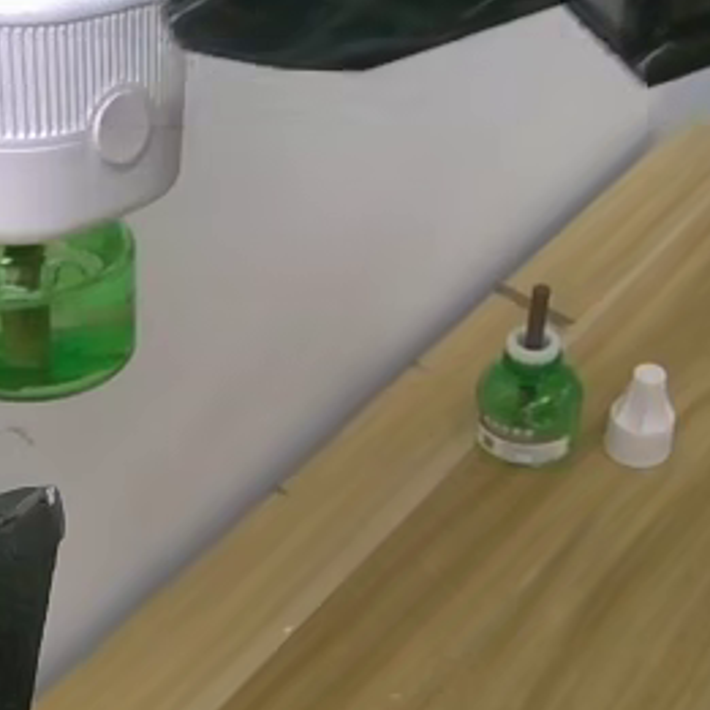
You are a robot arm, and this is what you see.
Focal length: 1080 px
> Suppose the robot is aiming for the white cap at (640, 417) but is positioned above the green liquid bottle at (23, 311) by mistake. To fix this, should it move right or left?
Right.
> After a horizontal mirror of the image, is the white cap at (640, 417) found to the right or left of the green liquid bottle at (23, 311)?
Left.
> If the white cap at (640, 417) and the green liquid bottle at (23, 311) were towed in a line straight toward the camera, would the green liquid bottle at (23, 311) be in front?
Yes.
